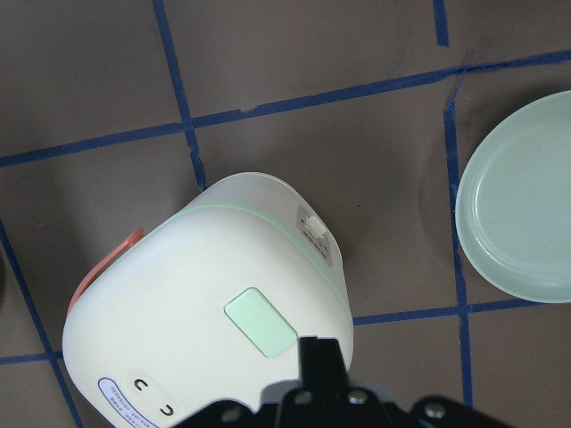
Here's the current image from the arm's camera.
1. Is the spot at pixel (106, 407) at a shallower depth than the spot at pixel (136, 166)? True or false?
True.
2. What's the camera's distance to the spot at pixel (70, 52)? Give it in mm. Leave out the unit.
387
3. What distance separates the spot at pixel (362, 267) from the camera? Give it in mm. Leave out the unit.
419
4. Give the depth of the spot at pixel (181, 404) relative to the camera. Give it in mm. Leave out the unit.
266
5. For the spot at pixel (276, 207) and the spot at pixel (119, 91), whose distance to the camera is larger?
spot at pixel (119, 91)
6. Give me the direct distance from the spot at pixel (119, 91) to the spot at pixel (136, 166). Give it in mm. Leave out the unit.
72
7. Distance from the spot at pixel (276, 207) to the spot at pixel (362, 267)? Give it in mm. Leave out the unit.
166
